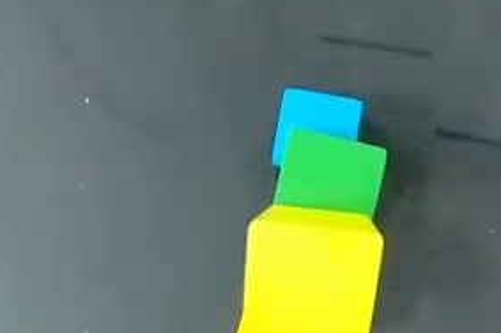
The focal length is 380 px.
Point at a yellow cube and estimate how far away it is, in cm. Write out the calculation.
Position in the image: (312, 257)
Endpoints: (247, 272), (376, 285)
Span in pixels = √((376 - 247)² + (285 - 272)²) = 130 px
Actual span ≈ 2.9 cm
Distance from the camera = focal length × actual span / span in pixels = 380 × 2.9 / 130 = 8.5 cm
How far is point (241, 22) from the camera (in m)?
0.16
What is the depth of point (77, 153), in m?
0.17
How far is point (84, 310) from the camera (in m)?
0.19
